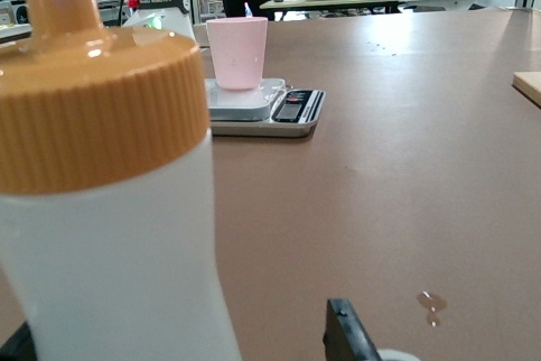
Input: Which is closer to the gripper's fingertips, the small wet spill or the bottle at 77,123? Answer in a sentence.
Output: Relative to the fingertips, the closer of the small wet spill and the bottle at 77,123 is the bottle.
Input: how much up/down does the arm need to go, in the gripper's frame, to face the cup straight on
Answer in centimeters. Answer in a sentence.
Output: From the hand camera's perspective, the cup is offset from the gripper centerline by 14.6 cm up.
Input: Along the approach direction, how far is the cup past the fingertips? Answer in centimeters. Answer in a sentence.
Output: Along where the gripper points, the separation between its tips and the cup is 36.5 cm.
